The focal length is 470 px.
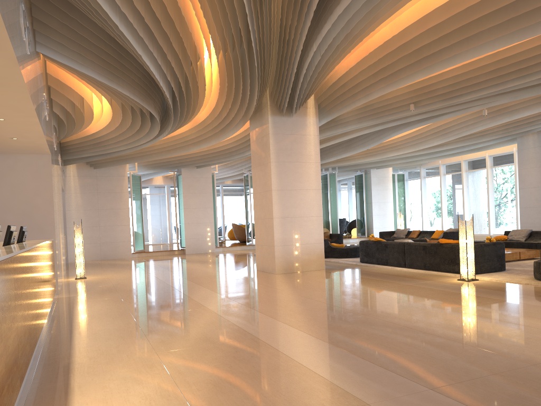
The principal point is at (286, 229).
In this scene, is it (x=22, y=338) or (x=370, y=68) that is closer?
(x=22, y=338)

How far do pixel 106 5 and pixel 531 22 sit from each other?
5.23 meters

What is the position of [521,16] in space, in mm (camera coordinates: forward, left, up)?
(6197, -3101, 2828)

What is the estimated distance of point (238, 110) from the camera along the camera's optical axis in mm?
11027

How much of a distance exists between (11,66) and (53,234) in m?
5.25

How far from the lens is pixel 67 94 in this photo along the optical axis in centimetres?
932

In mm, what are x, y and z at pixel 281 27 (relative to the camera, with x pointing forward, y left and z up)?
(6901, 72, 2978)

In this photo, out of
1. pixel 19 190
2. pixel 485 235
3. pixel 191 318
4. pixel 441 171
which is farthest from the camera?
pixel 441 171

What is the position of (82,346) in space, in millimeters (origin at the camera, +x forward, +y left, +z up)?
(4746, 2067, -1179)

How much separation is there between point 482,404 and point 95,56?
22.4 ft

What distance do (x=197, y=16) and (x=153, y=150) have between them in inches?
386

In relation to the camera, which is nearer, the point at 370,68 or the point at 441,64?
the point at 441,64

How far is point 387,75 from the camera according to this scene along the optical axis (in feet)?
27.2

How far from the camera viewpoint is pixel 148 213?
26027 mm

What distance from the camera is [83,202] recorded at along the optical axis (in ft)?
58.7

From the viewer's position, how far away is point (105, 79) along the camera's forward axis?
747 centimetres

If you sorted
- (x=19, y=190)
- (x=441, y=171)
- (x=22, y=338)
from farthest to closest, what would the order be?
(x=441, y=171), (x=19, y=190), (x=22, y=338)

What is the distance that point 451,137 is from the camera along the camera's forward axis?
14.8m

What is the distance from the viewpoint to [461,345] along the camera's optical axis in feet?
13.6

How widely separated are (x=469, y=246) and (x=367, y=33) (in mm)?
3899

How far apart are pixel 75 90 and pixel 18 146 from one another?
2019 millimetres

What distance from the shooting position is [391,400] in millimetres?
2993

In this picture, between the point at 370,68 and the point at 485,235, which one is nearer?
the point at 370,68
